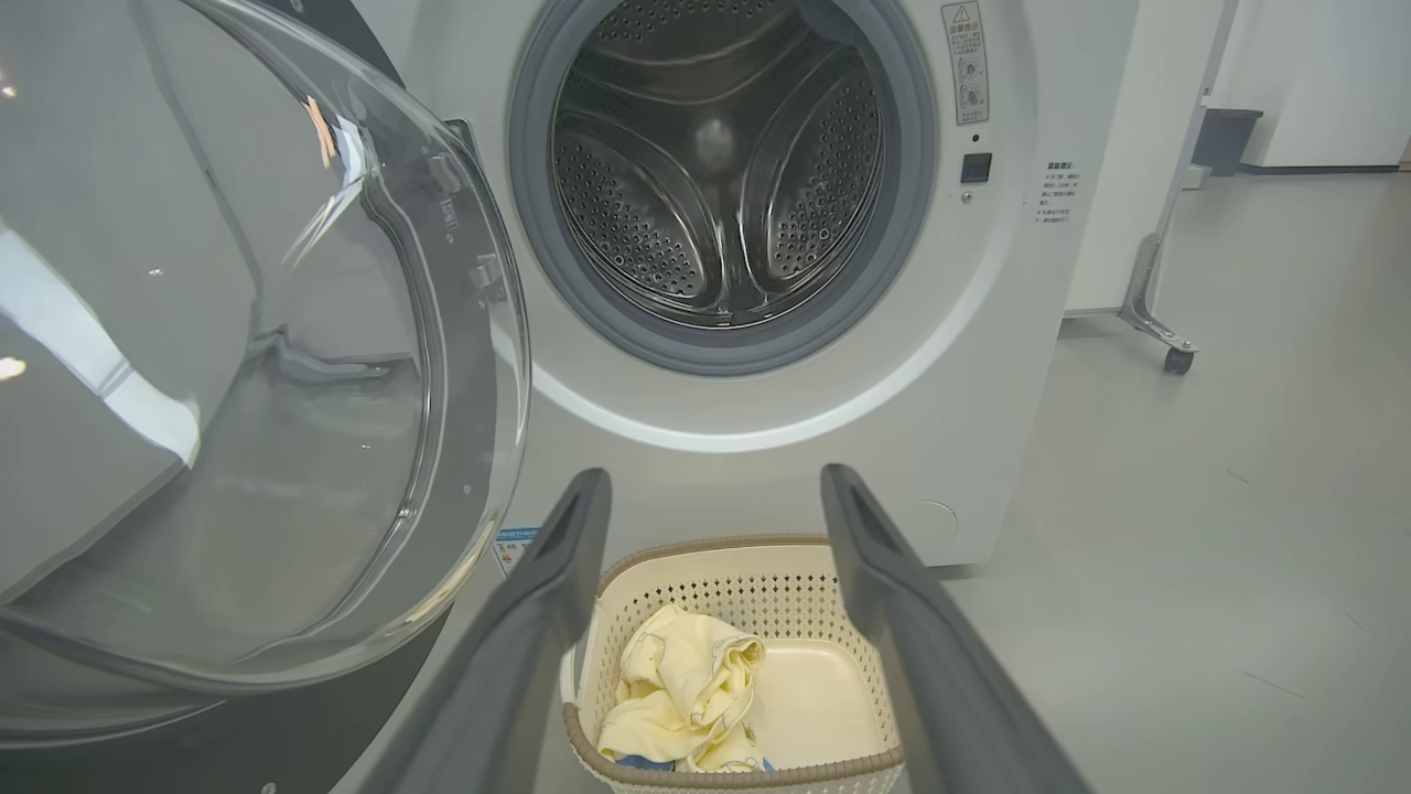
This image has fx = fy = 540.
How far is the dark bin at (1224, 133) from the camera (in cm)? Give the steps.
True size: about 28.4 cm
Edge pixels: (1209, 167), (1236, 109)
Size in pixels = sqrt((1236 - 1209)^2 + (167 - 109)^2) = 64 px
Depth = focal length * true size / size in pixels = 540 * 28.4 / 64 = 239.6 cm
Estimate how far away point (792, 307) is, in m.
0.505
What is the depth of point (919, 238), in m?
0.458
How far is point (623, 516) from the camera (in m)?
0.591
